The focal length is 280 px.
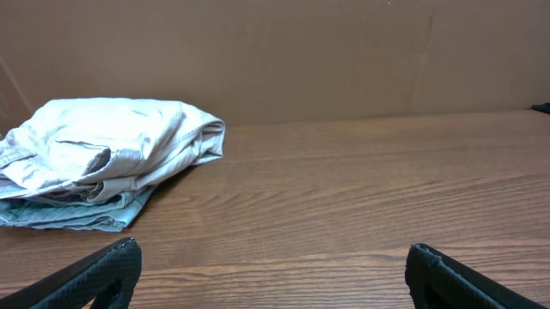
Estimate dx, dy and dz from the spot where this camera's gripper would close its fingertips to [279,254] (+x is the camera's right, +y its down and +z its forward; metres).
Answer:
(0.005, 0.076, 0.212)

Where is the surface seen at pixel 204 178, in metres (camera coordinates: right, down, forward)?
(-0.112, 0.036, 0.440)

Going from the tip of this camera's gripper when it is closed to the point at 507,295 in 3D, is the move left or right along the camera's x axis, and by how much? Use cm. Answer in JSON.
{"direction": "right", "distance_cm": 5.2}

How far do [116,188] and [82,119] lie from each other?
0.597 feet

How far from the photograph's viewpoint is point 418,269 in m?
0.088

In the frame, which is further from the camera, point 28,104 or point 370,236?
point 28,104

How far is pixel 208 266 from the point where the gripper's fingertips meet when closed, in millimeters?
227

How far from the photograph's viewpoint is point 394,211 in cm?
36.6

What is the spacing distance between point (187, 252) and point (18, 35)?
0.502 m

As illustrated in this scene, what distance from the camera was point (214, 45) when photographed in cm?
52.1

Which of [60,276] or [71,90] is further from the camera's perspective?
[71,90]

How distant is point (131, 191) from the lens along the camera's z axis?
1.100 ft

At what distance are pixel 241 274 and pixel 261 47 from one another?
41.2 cm

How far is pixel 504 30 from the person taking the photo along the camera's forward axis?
0.577 m

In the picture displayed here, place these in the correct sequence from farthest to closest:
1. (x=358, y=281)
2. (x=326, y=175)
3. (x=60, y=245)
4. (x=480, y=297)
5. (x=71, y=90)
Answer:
1. (x=71, y=90)
2. (x=326, y=175)
3. (x=60, y=245)
4. (x=358, y=281)
5. (x=480, y=297)

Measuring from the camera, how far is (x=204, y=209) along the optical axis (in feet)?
1.227

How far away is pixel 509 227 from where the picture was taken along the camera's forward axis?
1.105 ft

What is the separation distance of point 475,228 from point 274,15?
17.92 inches

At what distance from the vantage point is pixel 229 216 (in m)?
0.361

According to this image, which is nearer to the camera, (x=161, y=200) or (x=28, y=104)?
(x=161, y=200)

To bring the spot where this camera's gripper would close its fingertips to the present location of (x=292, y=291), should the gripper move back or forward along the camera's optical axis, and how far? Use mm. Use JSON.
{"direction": "forward", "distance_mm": 173}

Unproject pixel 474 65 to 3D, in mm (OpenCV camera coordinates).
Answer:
(439, -198, 611)

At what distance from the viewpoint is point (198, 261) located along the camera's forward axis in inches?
11.80

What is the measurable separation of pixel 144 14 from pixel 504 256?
24.42 inches

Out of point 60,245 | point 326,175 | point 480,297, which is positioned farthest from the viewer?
point 326,175

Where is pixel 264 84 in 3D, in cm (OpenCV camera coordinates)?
(-2.4, -14.6, 57.6)

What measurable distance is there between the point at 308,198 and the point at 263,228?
0.275 ft
